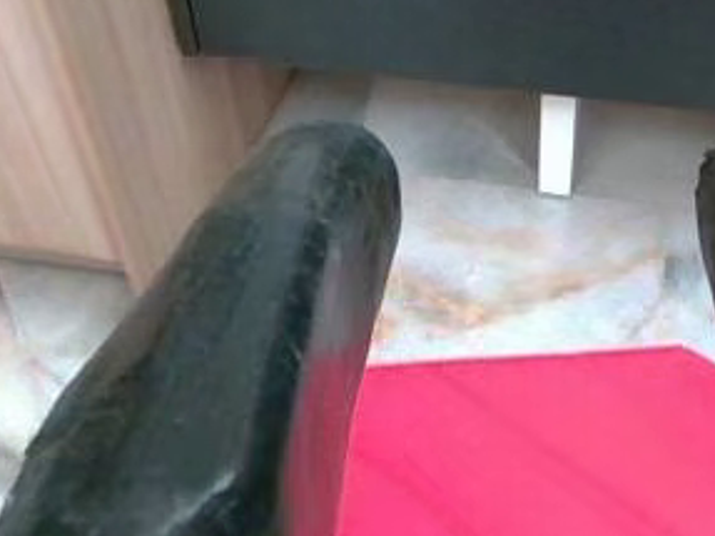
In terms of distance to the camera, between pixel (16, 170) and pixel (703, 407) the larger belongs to pixel (16, 170).
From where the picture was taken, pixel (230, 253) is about 71 mm away.
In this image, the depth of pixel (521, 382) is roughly 422 mm.
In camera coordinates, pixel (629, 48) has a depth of 830 mm.
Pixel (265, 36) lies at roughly 931 mm from the camera.
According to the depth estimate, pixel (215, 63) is 1042 mm from the camera.
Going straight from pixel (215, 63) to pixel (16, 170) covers 233 mm.
